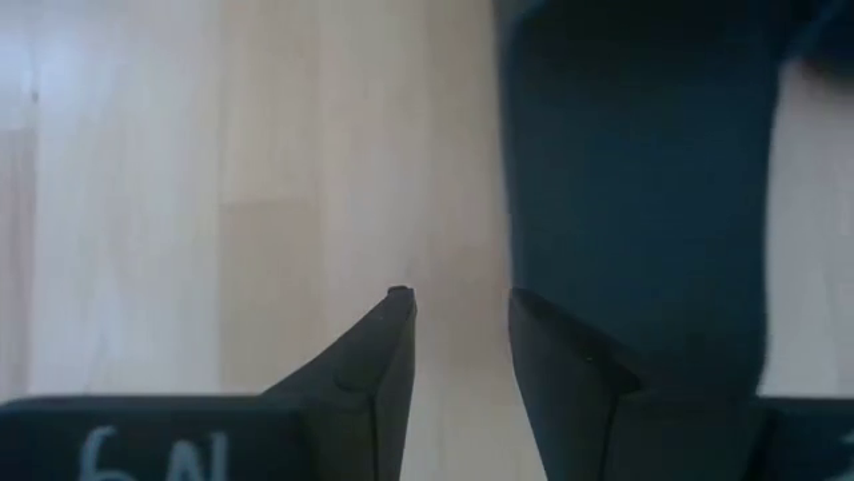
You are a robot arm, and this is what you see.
Would lining up on the black slide at pixel (641, 175) mean heading right? Reply YES or NO.

YES

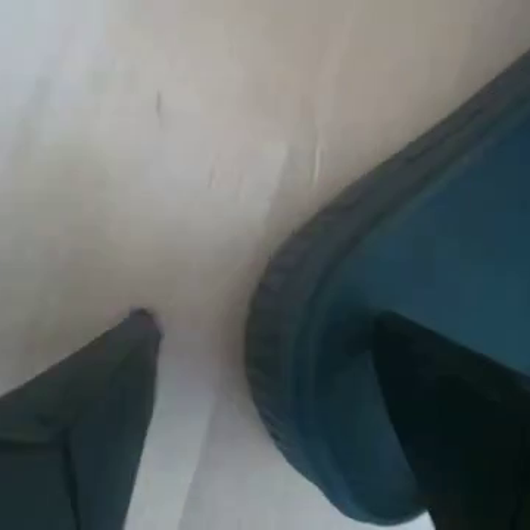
Would lining up on the black slide at pixel (460, 280) mean heading right? Reply YES or NO.

YES

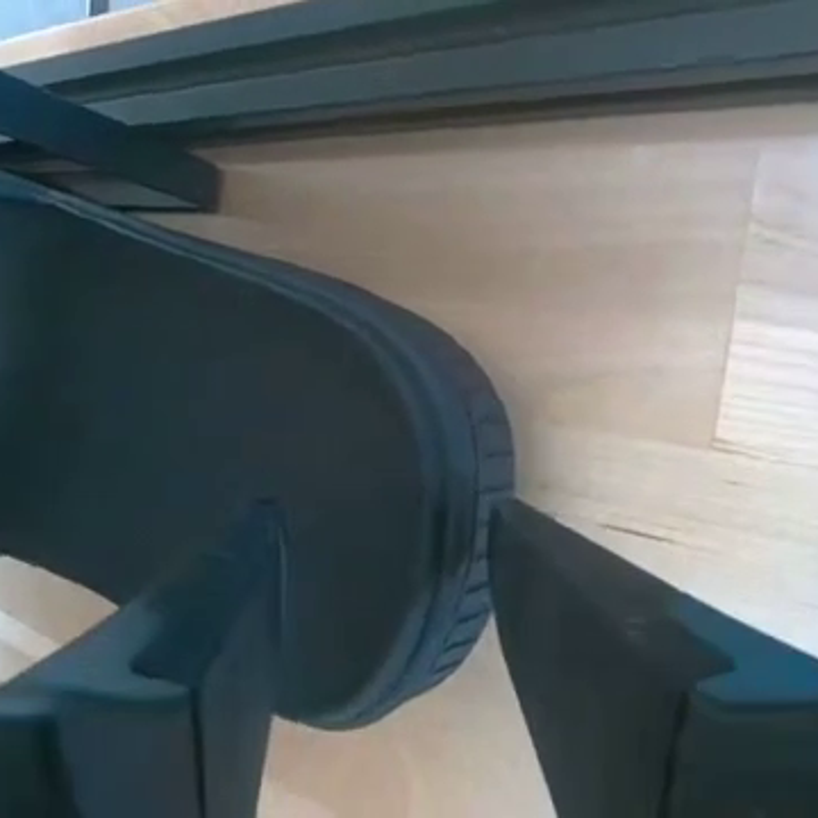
Would lining up on the black slide at pixel (132, 487) mean heading right? Reply YES or NO.

NO

